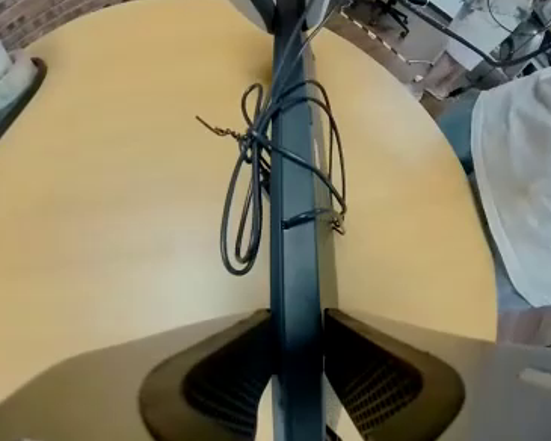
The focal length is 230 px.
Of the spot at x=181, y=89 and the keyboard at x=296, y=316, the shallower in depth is the keyboard at x=296, y=316.
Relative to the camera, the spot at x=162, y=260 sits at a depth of 0.208 m.
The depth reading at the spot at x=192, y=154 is 0.237 m.
